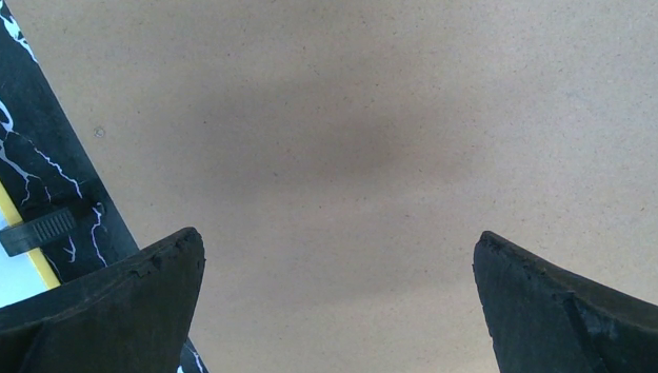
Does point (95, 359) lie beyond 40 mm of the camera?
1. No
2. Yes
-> 2. Yes
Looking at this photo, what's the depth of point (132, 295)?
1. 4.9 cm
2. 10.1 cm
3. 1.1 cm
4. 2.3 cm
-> 2. 10.1 cm
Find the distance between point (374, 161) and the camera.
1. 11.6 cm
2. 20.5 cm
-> 2. 20.5 cm
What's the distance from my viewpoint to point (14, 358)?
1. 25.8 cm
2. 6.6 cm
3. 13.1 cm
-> 2. 6.6 cm
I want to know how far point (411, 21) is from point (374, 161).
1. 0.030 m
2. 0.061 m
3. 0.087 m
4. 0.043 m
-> 2. 0.061 m
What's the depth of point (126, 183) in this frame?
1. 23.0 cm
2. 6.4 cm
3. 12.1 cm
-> 1. 23.0 cm
